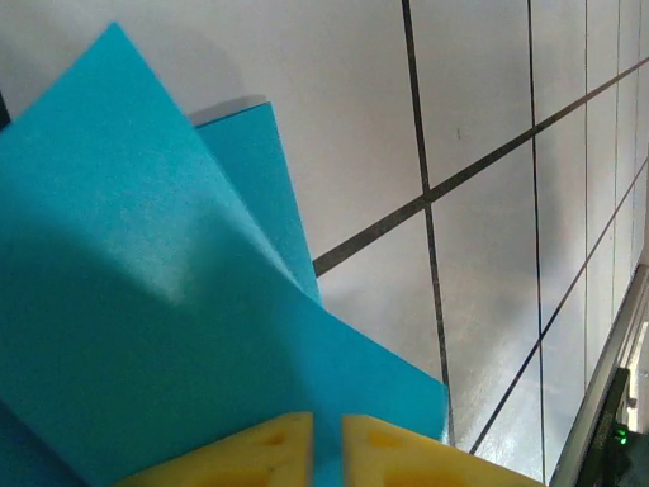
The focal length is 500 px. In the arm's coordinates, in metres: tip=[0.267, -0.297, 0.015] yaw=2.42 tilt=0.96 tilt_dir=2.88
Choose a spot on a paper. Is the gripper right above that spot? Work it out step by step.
Paper: pixel (103, 330)
Going straight down, the gripper lands at: (282, 423)
Error right in the image ≈ -0.039 m
Error up in the image ≈ 0.027 m
Image right, in the arm's axes = (cos(yaw), sin(yaw)) = (cos(2.42), sin(2.42)) = (-0.751, 0.661)
Image up, in the arm's axes = (-sin(yaw), cos(yaw)) = (-0.661, -0.751)
Move = error right × image right + error up × image up = -0.039 × (-0.751, 0.661) + 0.027 × (-0.661, -0.751) = (0.011, -0.046) m
New position = tip + move = (0.267, -0.297) + (0.011, -0.046) = (0.278, -0.343) m
Length of the move = √(0.011² + (-0.046)²) = 0.047 m
Lined up (within 0.02 m)? 0.047 ≥ 0.02, so no
